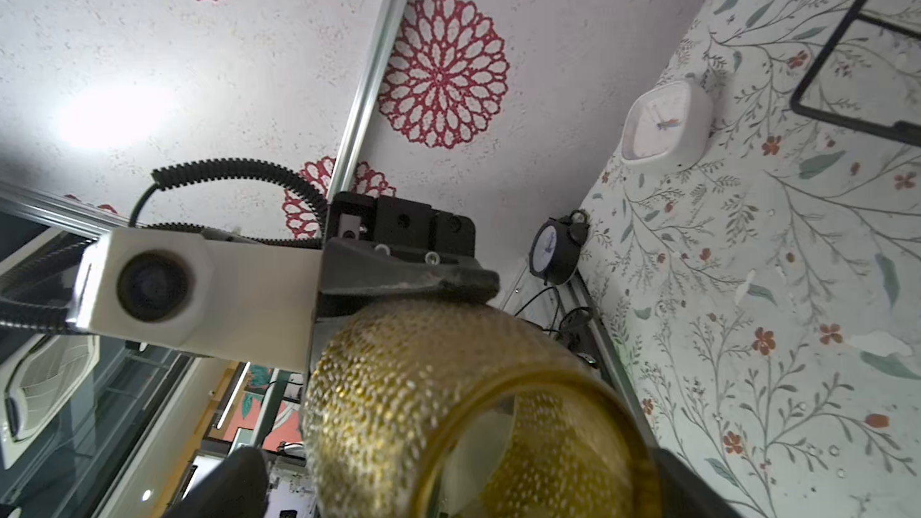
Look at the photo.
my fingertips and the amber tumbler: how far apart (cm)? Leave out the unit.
3.4
